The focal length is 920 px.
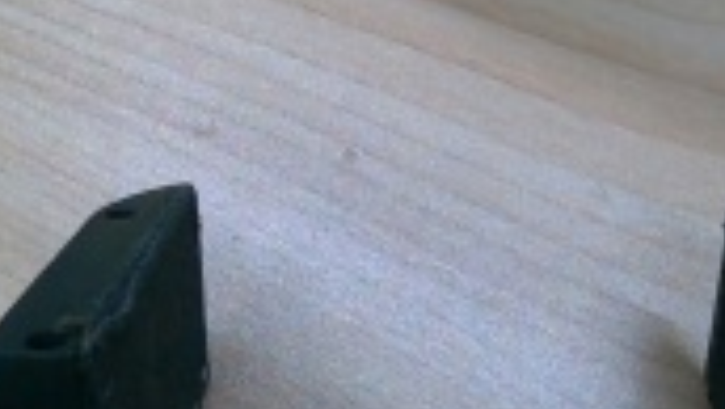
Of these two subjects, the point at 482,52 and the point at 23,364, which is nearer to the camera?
the point at 23,364

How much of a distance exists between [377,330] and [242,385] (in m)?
0.017

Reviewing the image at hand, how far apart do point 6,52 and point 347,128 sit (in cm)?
5.0

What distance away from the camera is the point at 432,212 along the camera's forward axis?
0.384 ft

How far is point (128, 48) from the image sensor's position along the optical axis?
13.1cm

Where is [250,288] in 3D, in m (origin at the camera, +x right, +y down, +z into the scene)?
(-0.013, 0.010, 0.111)

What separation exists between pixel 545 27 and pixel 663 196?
3.1 centimetres

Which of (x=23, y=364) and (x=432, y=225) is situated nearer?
(x=23, y=364)

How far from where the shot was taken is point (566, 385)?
0.105m

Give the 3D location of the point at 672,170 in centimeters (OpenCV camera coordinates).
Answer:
(4.1, -0.4, 12.1)

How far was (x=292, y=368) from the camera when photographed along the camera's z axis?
0.106 m

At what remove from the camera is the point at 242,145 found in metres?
0.122

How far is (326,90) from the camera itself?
0.127m

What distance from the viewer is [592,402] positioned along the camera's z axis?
0.342 feet

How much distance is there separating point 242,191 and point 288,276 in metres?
0.014

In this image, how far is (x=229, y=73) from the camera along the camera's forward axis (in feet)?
0.421

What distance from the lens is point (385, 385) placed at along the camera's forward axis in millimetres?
105

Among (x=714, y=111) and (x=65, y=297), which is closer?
(x=65, y=297)

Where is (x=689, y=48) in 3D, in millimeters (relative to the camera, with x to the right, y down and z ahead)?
(47, -22, 131)

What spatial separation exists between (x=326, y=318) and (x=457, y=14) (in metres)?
0.051

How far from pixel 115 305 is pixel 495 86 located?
73 mm
